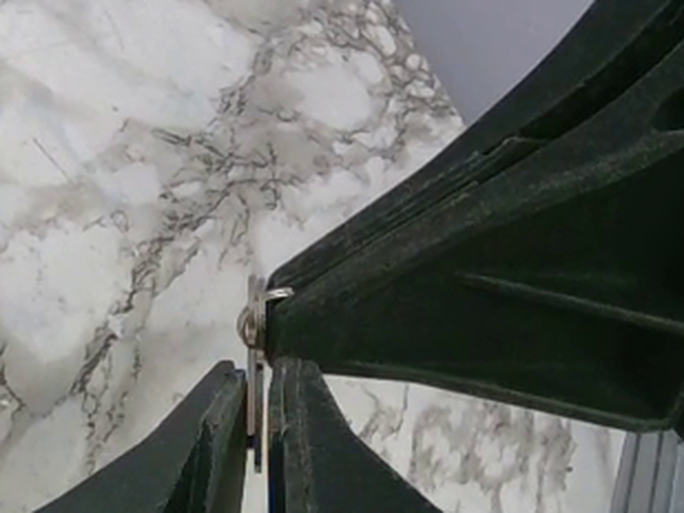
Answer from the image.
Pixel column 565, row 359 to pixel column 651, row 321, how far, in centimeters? 2 cm
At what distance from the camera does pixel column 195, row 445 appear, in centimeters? 10 cm
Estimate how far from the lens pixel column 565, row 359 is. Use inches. 7 in
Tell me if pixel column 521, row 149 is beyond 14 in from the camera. no
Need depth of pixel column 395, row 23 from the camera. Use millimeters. 603 mm
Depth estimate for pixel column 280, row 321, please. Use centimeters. 15 cm
